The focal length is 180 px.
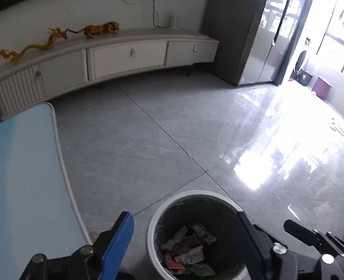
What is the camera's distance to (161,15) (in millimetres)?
1313

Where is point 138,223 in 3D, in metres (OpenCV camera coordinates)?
(-0.126, 0.297, 0.598)

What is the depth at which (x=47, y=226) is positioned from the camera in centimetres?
14.1

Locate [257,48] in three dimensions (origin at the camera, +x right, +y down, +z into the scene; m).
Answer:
(0.748, -0.867, 1.369)

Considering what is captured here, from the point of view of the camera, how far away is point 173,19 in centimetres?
135.7

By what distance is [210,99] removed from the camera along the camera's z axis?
4.379 ft

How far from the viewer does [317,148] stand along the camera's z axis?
1161 millimetres

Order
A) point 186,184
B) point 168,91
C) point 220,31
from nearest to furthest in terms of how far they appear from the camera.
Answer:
point 186,184 < point 168,91 < point 220,31

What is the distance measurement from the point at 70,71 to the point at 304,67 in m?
3.693

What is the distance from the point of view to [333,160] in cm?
109.8

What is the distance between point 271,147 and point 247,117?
303 millimetres

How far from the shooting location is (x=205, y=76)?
167.8cm

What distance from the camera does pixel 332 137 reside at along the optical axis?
1.386m

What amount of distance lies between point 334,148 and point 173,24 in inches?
76.41

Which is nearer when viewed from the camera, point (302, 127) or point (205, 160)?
point (205, 160)

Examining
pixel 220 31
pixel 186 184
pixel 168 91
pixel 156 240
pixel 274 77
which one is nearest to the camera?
pixel 156 240

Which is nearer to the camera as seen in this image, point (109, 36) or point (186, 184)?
point (186, 184)

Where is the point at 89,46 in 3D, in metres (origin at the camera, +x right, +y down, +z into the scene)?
(-0.503, -0.578, 0.908)

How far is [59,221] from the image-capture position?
148mm

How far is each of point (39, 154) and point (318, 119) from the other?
2.363m

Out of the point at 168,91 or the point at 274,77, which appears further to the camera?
the point at 274,77

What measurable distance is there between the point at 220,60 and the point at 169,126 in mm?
1043

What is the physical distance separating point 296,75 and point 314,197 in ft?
9.059
